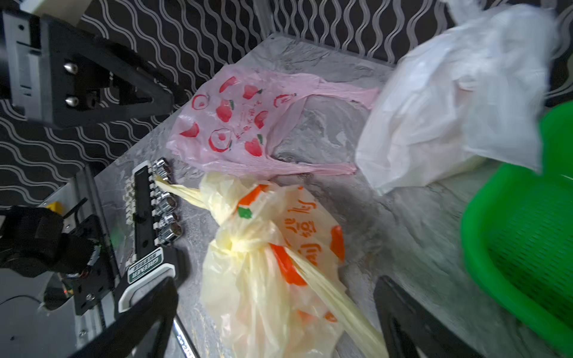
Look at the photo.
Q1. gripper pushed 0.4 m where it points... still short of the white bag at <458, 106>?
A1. Nope

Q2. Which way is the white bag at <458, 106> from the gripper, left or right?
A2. Right

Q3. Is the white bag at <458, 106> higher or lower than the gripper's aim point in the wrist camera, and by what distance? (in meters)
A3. Up by 0.052 m

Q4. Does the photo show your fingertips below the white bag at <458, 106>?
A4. Yep

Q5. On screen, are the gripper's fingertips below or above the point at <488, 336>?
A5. Above

